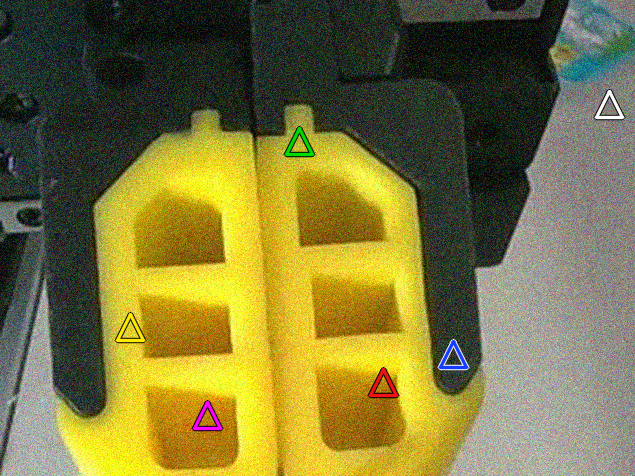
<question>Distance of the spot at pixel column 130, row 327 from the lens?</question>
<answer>0.101 metres.</answer>
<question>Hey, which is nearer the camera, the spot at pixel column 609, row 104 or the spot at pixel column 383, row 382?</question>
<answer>The spot at pixel column 383, row 382.</answer>
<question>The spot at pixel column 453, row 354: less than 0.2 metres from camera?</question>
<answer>Yes.</answer>
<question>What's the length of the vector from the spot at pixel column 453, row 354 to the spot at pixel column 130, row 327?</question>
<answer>0.039 metres.</answer>
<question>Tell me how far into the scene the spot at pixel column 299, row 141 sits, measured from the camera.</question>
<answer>0.110 metres.</answer>
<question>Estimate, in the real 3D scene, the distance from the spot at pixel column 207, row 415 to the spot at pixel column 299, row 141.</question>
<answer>0.036 metres.</answer>
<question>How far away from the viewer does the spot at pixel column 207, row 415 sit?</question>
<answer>0.101 metres.</answer>
